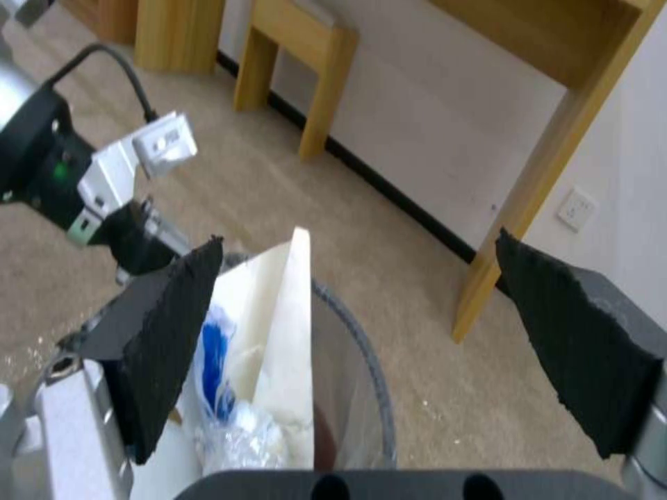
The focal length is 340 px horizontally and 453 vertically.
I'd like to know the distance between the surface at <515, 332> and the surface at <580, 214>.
395 mm
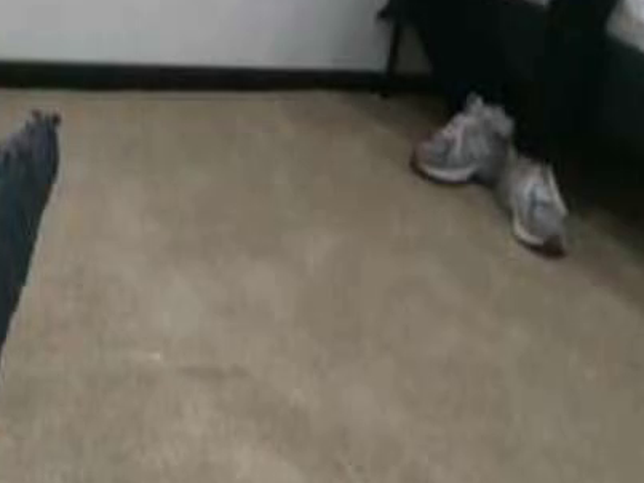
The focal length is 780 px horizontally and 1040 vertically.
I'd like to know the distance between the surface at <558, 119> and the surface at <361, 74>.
660 mm
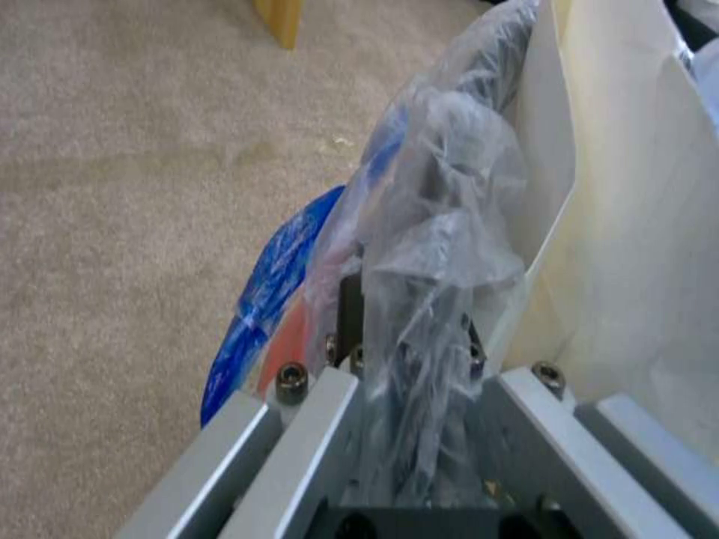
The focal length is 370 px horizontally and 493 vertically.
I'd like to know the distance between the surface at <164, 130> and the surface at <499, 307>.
614 mm
